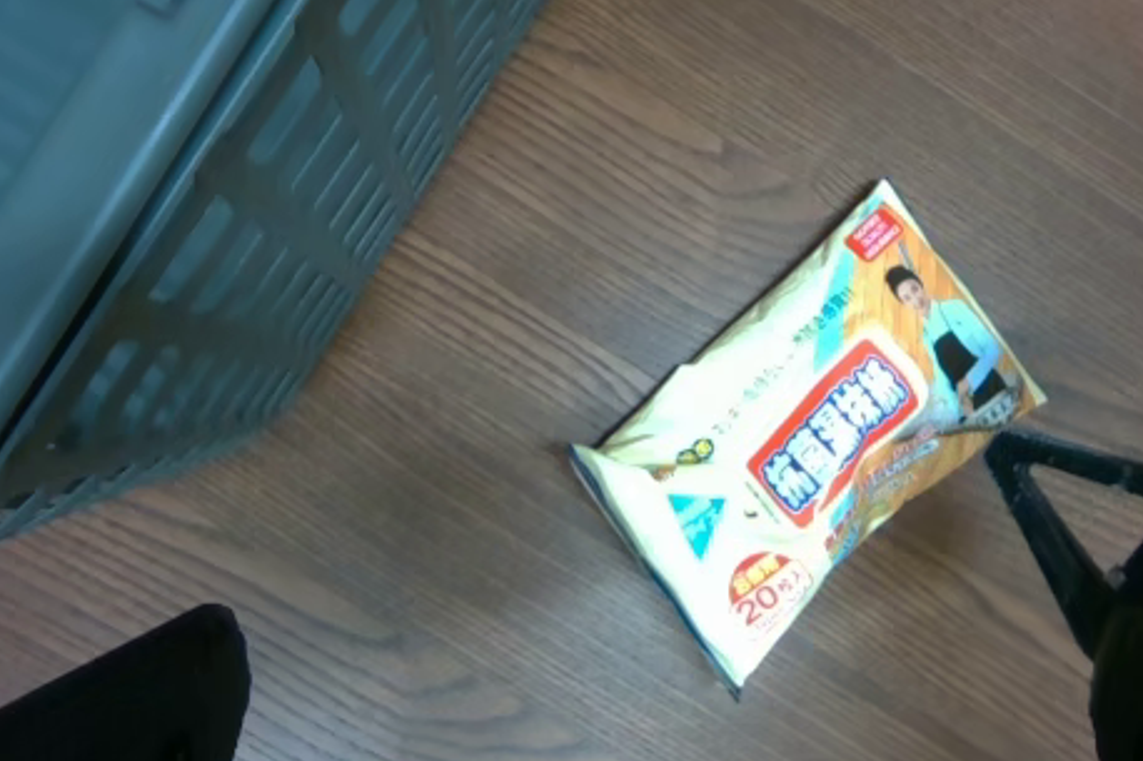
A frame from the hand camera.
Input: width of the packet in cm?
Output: 11.4
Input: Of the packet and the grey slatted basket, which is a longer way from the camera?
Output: packet
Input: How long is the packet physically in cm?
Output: 20.0
